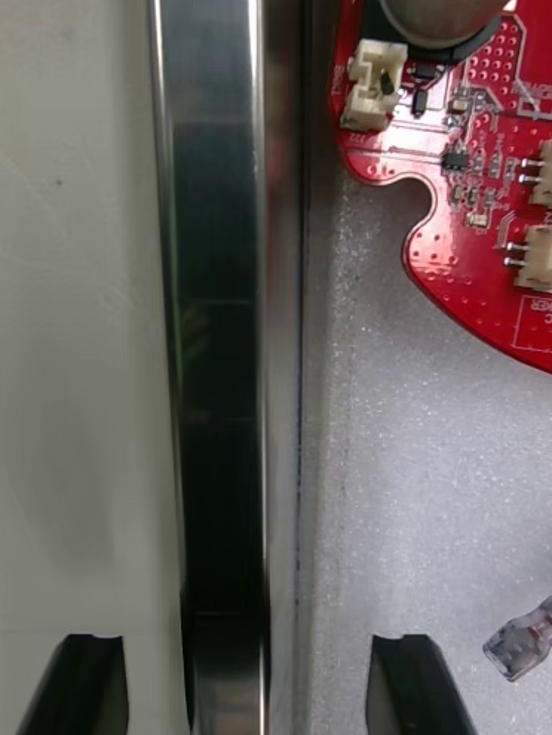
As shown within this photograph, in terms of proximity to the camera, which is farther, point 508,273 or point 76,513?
point 76,513

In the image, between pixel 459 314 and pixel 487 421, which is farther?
pixel 487 421

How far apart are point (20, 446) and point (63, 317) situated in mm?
26

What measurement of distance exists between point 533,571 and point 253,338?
79 millimetres

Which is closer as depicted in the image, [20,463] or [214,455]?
[214,455]

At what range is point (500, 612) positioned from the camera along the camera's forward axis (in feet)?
0.37

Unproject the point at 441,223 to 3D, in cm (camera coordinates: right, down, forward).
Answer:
(2.1, -1.9, 7.7)

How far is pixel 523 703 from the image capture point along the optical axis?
12.2 cm

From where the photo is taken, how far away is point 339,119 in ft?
0.24

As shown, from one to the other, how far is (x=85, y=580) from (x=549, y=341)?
9.4 cm

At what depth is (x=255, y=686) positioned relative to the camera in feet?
0.27

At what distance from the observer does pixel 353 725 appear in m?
0.12

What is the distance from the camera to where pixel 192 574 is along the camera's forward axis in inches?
3.02

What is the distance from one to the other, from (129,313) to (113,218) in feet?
0.05

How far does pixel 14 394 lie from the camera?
0.333 ft

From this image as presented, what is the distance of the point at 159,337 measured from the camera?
0.325 feet

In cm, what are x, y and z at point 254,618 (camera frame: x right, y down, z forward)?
(-0.3, 3.4, 7.9)

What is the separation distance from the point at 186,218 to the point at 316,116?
3.5 cm

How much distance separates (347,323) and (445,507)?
39 mm

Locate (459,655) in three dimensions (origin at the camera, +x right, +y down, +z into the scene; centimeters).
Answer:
(3.6, 5.8, 11.7)

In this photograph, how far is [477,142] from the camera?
7.5cm
